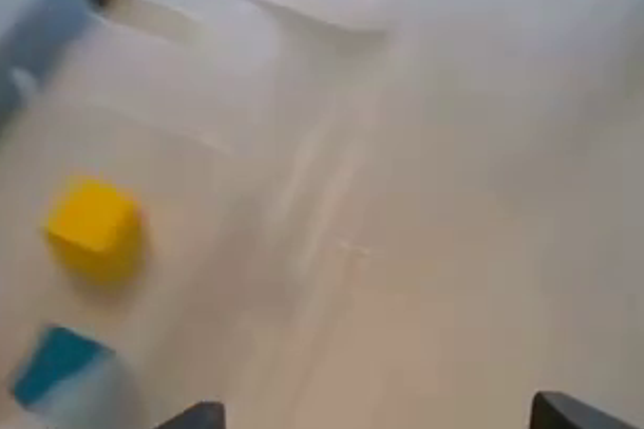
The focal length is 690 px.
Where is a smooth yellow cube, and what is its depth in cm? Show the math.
Pixel: (96, 225)
Edges: (54, 209), (141, 253)
Span in the image = sqrt((141 - 54)^2 + (253 - 209)^2) = 97 px
Actual span ≈ 3.9 cm
Depth = focal length * actual span / span in the image = 690 * 3.9 / 97 = 27.7 cm
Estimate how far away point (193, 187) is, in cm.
32.4
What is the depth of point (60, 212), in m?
0.276
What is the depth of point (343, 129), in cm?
34.3
